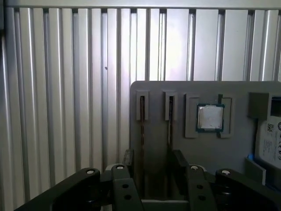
From the viewpoint of this photo, the gray tray at (151, 94) is twenty-three centimetres away.
The ram at (142, 132) lies at roughly twenty-four centimetres from the camera.
In this image, the depth of the processor at (210, 118) is roughly twenty-two centimetres.
The depth of pixel (118, 87) is twenty-four centimetres.
Looking at pixel (72, 90) and pixel (81, 174), the one further back is pixel (72, 90).
